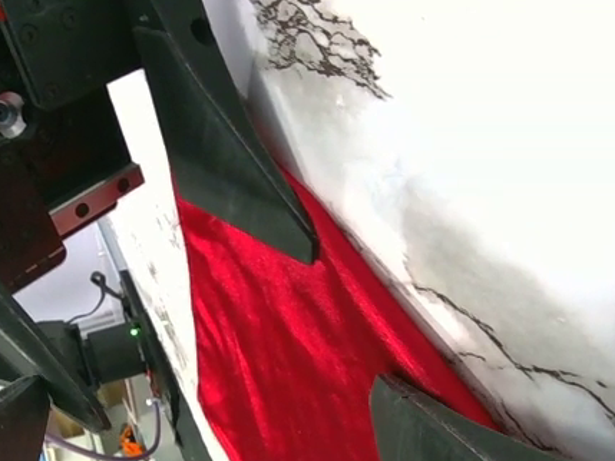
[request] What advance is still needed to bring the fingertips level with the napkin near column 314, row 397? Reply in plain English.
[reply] 0.032 metres forward.
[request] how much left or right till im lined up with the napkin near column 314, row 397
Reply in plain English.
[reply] Probably 0.038 metres to the right.
